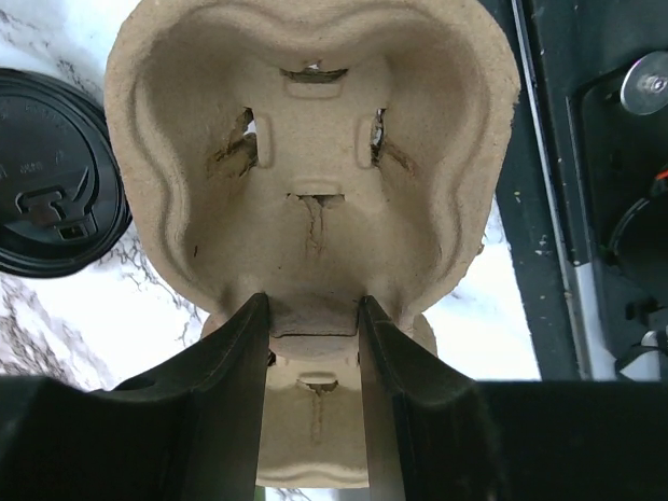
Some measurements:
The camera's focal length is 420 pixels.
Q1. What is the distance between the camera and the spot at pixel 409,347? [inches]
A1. About 3.8 inches.

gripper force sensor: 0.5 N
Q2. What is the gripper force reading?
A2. 0.5 N

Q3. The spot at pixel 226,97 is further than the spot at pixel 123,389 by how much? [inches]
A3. About 2.7 inches.

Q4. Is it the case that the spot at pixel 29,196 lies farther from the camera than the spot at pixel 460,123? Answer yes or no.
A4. Yes.

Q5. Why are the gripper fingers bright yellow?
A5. They aren't; they're black.

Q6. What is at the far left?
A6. a black plastic cup lid

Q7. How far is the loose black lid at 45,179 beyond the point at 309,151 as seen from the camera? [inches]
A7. About 1.5 inches.

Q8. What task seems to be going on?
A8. handling a cardboard cup carrier

